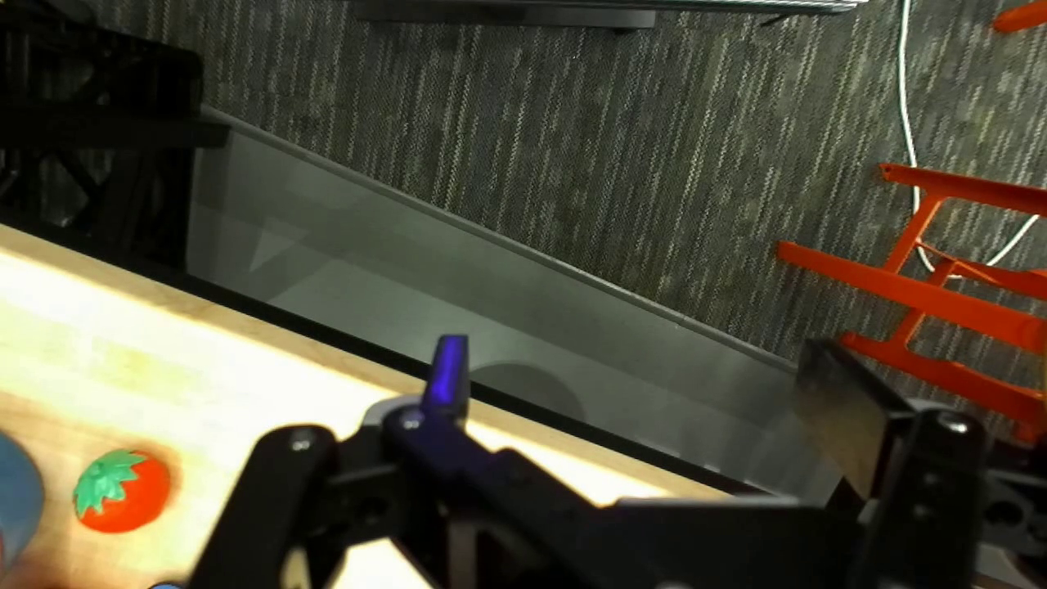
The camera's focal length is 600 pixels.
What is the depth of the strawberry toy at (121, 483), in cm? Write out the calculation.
Actual size ≈ 4.9 cm
Endpoints: (121, 449), (121, 532)
Size in pixels = 532 - 449 = 83 px
Depth = focal length · actual size / size in pixels = 600 · 4.9 / 83 = 35.4 cm
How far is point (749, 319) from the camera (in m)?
1.416
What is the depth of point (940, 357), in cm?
142.7
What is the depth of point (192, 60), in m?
1.220
